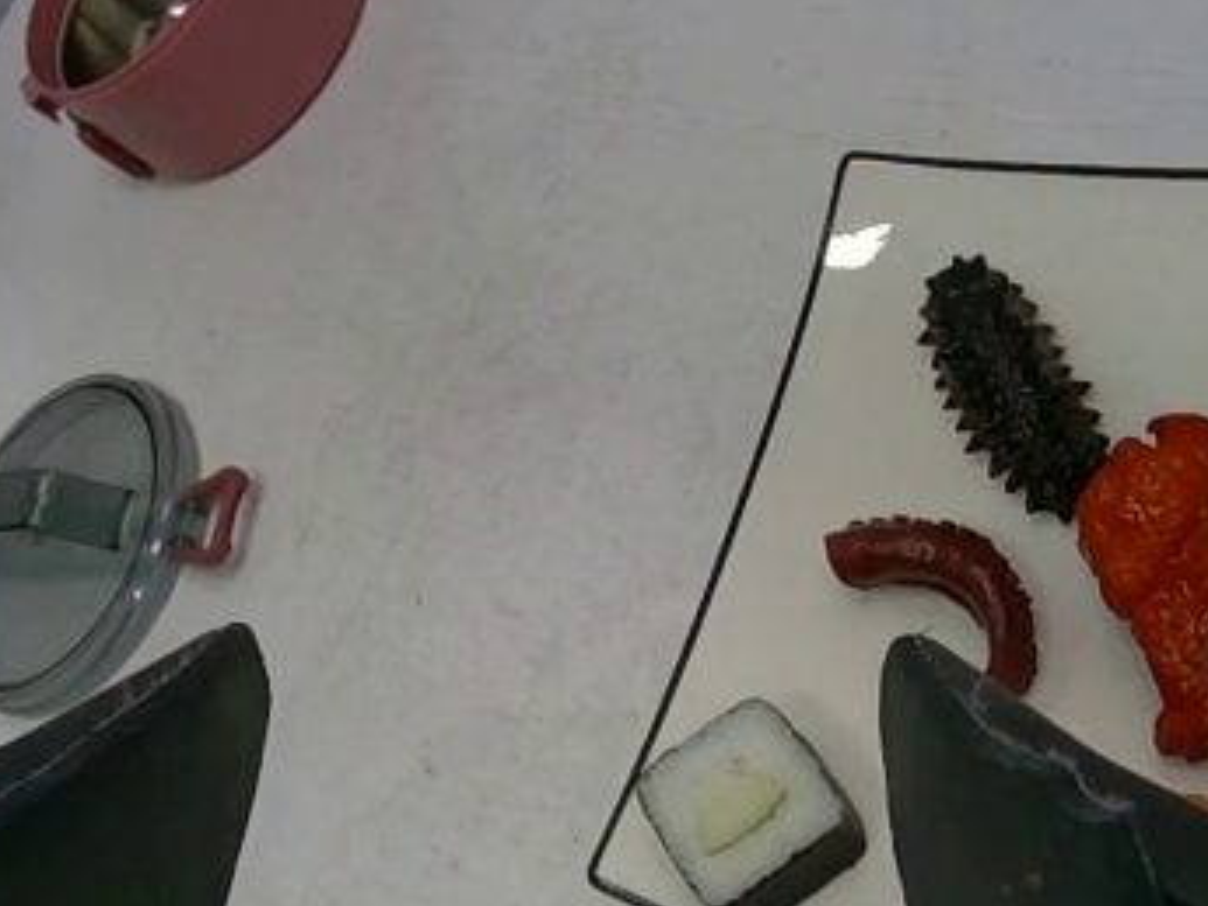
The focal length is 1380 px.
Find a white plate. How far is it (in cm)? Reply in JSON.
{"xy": [908, 215], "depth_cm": 39.8}
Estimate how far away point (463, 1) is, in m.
0.558
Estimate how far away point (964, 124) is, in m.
0.401
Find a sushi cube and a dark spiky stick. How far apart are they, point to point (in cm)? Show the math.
Sushi cube: pixel (751, 806), depth ≈ 31.9 cm
Dark spiky stick: pixel (1003, 379), depth ≈ 33.7 cm
Offset across the image ≈ 11.9 cm
Depth offset = 33.7 − 31.9 = 1.8 cm
Straight-line distance = √(offset across the image² + depth offset²) = √(11.9² + 1.8²) = 12.0 cm
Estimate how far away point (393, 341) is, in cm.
50.5
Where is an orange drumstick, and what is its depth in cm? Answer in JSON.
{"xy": [1171, 564], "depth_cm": 29.1}
